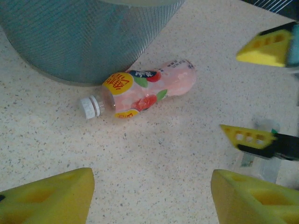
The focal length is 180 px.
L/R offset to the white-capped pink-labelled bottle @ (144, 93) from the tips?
left by 0.4 in
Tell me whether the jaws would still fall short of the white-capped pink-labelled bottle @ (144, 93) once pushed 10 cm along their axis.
yes
